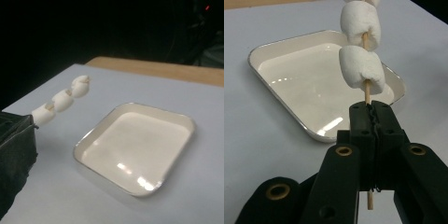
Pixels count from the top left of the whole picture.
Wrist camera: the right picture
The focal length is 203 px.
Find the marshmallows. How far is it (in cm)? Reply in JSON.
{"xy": [361, 67], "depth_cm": 8.7}
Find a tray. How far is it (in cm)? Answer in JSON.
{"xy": [291, 79], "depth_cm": 24.1}
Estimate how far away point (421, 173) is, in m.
0.062
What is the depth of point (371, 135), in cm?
7.9
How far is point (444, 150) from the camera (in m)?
0.234
